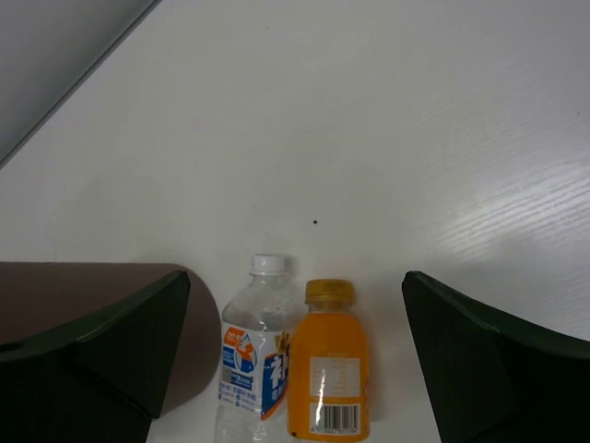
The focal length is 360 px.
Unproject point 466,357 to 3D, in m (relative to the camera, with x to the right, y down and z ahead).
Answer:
(0.043, 0.034, 0.094)

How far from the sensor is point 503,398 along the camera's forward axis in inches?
3.05

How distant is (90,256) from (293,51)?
0.39 m

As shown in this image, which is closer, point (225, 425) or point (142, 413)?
point (142, 413)

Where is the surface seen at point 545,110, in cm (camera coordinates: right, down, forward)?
(17.1, -8.1, 25.2)

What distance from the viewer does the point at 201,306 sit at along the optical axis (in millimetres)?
376

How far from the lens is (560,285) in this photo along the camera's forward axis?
0.24 metres

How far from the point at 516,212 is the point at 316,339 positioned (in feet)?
0.56

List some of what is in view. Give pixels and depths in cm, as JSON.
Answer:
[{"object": "orange bottle", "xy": [329, 365], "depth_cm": 26.0}, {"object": "white-label bottle", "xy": [255, 361], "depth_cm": 28.8}]

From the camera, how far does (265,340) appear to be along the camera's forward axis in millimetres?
288

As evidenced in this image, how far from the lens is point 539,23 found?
256mm

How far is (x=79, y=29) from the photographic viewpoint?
514 mm

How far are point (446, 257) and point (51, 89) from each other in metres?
0.66

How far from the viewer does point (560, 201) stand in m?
0.24

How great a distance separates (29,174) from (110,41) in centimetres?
27.1

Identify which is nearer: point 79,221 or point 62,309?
point 62,309

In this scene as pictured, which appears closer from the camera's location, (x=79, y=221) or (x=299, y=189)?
(x=299, y=189)

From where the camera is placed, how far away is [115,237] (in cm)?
48.2
